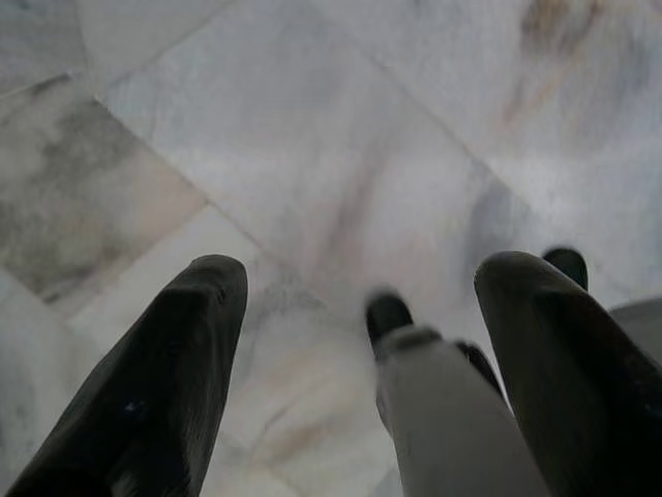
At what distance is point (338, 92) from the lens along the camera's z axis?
2.068ft

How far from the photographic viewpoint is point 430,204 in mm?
643

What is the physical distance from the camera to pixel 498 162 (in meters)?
0.63

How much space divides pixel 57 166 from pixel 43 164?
0.02 m

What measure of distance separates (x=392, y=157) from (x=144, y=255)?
16.44 inches

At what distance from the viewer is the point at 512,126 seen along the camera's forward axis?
62.7 centimetres

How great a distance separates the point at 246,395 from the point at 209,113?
447 mm

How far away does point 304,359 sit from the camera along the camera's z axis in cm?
67.5

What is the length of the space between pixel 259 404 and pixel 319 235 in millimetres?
292

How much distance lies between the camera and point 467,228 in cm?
64.5

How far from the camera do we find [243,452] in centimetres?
70.0

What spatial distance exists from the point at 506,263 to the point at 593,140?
65.1cm

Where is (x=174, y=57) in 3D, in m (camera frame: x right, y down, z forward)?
(-0.244, -0.288, 0.634)

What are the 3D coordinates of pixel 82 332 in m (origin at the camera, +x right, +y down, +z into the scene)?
(-0.419, 0.138, 0.693)

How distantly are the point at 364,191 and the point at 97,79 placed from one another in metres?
0.44

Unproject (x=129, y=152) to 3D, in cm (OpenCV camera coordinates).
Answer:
(-32.0, -14.9, 65.4)

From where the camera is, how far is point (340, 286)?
660mm

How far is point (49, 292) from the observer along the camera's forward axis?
0.69 metres
